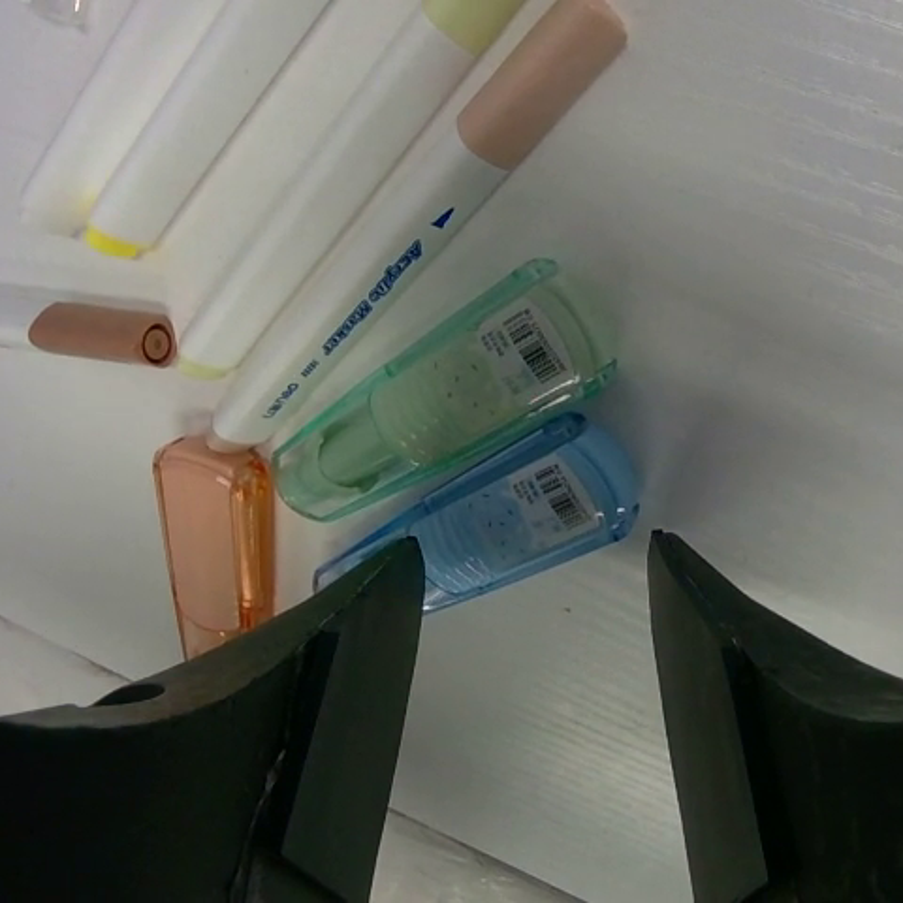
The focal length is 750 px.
measured fingertip distance to the white marker @ 409,224 (cm)	7
